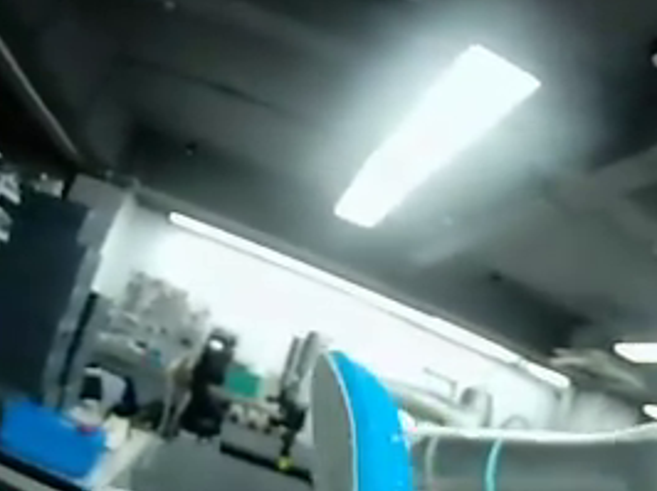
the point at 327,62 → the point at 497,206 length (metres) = 1.5
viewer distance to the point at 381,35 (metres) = 2.7
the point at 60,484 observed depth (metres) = 1.2
